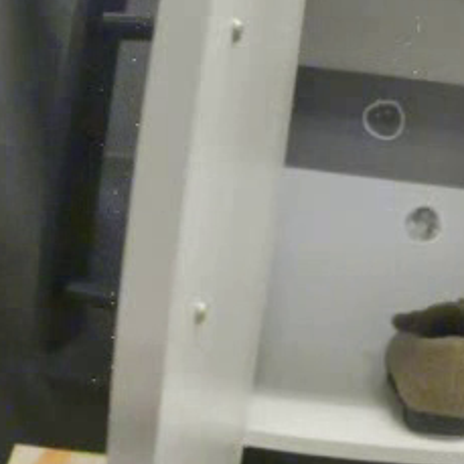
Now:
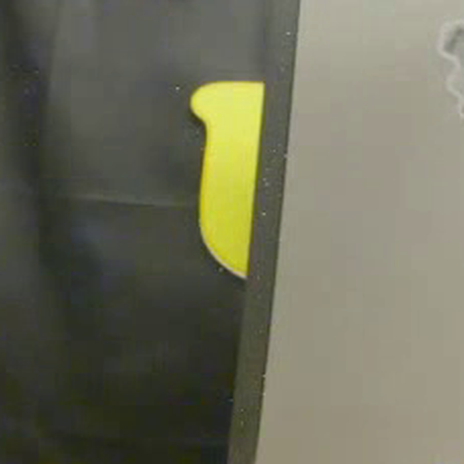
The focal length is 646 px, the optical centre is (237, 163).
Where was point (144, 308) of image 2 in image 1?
hidden
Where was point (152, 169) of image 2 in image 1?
hidden
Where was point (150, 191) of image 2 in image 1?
hidden
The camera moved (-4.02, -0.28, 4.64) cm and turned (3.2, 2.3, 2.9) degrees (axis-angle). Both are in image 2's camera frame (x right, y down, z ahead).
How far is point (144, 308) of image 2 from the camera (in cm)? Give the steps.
In image 1: hidden, so can't triangulate
Depth by eye: about 97.4 cm
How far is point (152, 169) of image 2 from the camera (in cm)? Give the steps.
In image 1: hidden, so can't triangulate
Depth by eye: about 100.1 cm
